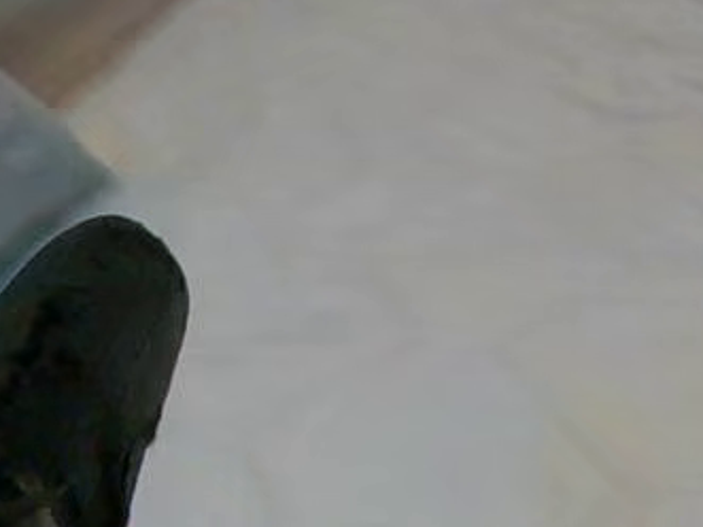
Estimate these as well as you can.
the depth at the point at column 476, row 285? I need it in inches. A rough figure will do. I'd estimate 16 inches.
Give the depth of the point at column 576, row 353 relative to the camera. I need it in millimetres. About 354 millimetres from the camera.
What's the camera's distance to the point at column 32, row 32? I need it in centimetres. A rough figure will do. That's 65 centimetres.
